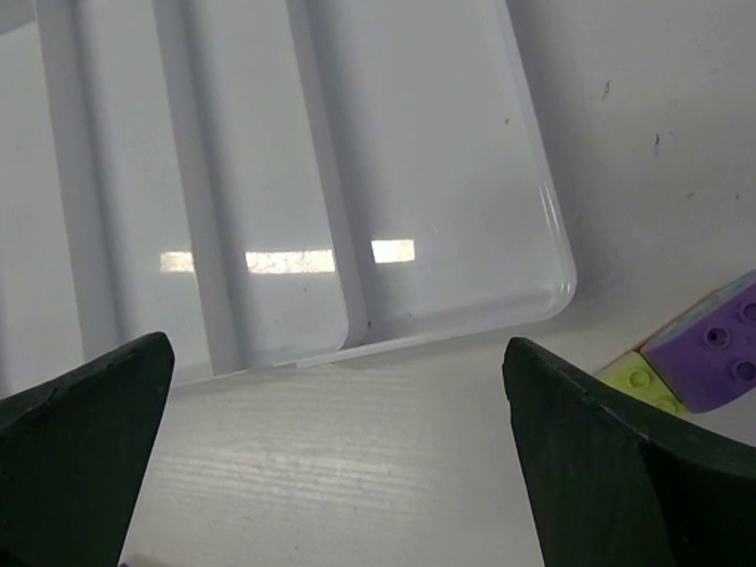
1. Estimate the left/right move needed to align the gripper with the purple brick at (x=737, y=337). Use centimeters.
My estimate is 15.3cm right.
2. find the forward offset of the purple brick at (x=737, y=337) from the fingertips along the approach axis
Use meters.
Around 0.045m forward.
